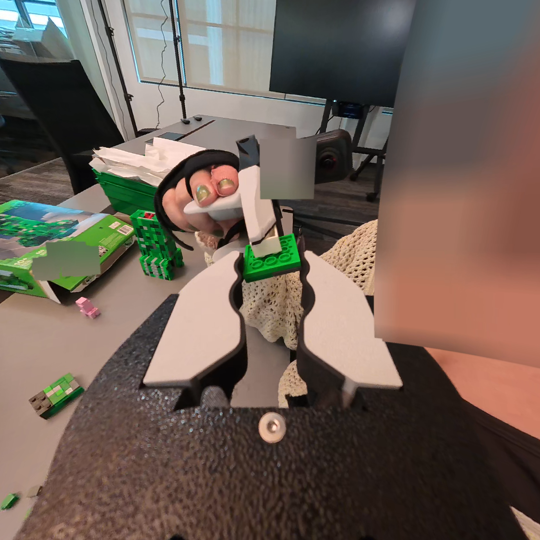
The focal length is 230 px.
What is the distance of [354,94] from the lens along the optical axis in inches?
88.48

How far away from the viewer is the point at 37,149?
274.4 cm

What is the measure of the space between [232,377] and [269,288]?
0.241 m

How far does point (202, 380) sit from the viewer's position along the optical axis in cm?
6.3

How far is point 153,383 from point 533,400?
23.1 centimetres

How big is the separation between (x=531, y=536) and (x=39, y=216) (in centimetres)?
82.9

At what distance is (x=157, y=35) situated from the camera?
3.116 m

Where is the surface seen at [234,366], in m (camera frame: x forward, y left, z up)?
(0.072, 0.011, -0.030)

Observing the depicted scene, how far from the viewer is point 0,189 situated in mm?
2114

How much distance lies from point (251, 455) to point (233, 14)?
14.583ft

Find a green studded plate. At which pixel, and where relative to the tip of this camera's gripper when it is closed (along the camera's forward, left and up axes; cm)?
(285, 260), offset (-2.1, -0.8, -0.4)

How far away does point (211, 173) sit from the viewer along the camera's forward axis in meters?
0.155

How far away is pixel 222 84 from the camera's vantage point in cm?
341.4

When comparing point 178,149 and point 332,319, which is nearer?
point 332,319

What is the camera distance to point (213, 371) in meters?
0.065

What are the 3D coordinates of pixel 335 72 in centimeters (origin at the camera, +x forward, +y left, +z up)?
(215.0, -62.3, 187.8)

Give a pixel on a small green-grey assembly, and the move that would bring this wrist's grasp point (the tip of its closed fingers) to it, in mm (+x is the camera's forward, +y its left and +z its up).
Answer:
(55,394), offset (171, 299, -183)

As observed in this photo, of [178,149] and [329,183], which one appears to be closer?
[178,149]

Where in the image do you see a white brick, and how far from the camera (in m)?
[264,247], 0.127 m

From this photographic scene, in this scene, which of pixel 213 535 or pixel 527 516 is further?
pixel 527 516

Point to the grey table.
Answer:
[131,327]

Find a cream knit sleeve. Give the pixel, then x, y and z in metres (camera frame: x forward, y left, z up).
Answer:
[271,306], at (0.329, -0.003, -0.054)
